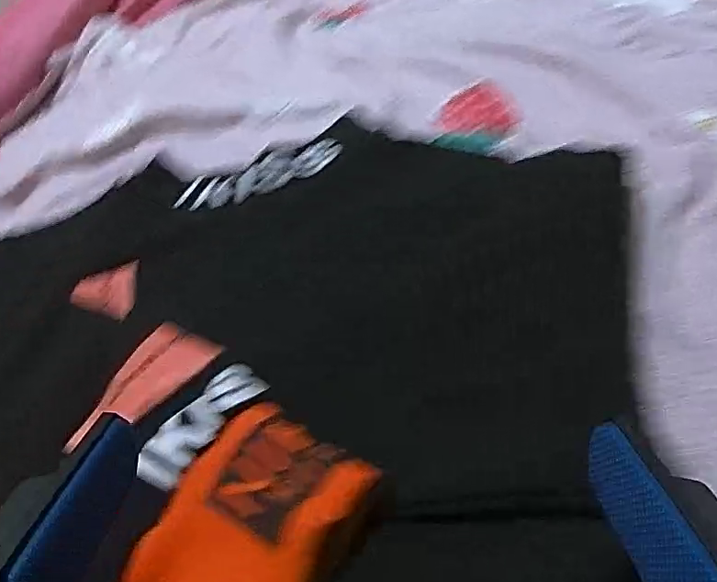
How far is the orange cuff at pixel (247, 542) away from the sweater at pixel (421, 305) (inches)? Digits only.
4.3
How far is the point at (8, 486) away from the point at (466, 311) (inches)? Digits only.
8.2
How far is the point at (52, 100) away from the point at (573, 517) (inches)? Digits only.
28.9
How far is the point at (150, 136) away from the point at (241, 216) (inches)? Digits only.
6.3
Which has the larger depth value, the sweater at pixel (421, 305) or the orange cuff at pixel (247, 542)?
sweater
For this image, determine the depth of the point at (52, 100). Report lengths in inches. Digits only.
24.7
